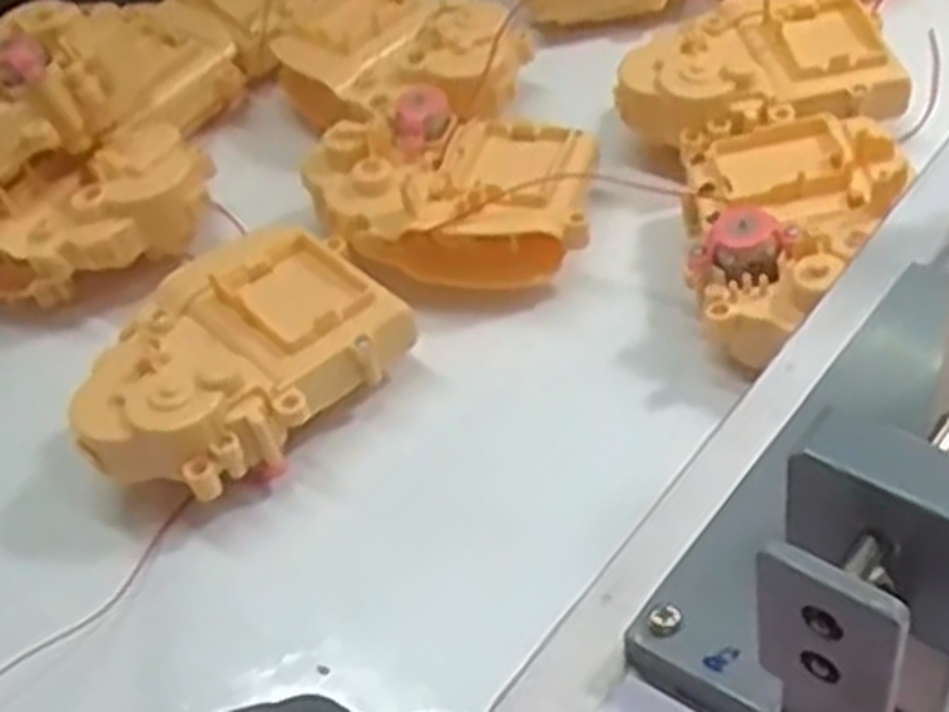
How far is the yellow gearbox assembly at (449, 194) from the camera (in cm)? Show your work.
Edge pixels: (302, 172), (593, 177)
Real size ≈ 9.8 cm
Apparent size = √((593 - 302)² + (177 - 172)²) = 291 px
Focal length ≈ 1180 px
Distance from the camera = focal length · real size / apparent size = 1180 · 9.8 / 291 = 39.7 cm
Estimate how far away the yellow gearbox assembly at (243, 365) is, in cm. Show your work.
Edge pixels: (98, 470), (353, 264)
Real size ≈ 9.8 cm
Apparent size = √((353 - 98)² + (470 - 264)²) = 328 px
Distance from the camera = focal length · real size / apparent size = 1180 · 9.8 / 328 = 35.3 cm
